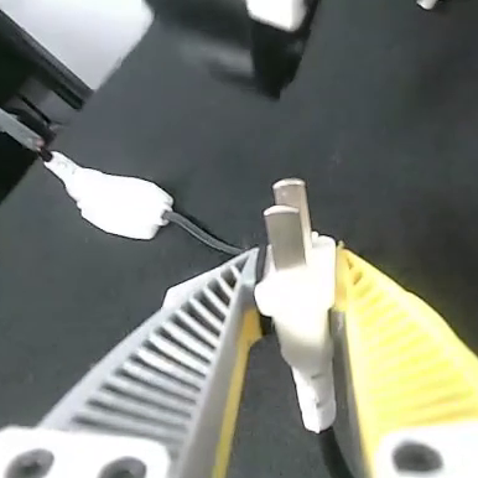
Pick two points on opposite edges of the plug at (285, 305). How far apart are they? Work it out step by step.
Physical span ≈ 1.5 cm
Edge pixels: (256, 305), (332, 305)
Span in the image = 332 - 256 = 76 px
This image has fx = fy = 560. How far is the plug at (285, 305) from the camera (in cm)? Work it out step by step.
Distance from the camera = focal length * physical span / span in the image = 560 * 1.5 / 76 = 11.1 cm
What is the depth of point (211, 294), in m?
0.11
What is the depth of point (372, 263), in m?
0.23
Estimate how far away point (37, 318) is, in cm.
32.6
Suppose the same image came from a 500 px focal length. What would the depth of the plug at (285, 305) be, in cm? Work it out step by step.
Distance from the camera = focal length * physical span / span in the image = 500 * 1.5 / 76 = 9.9 cm
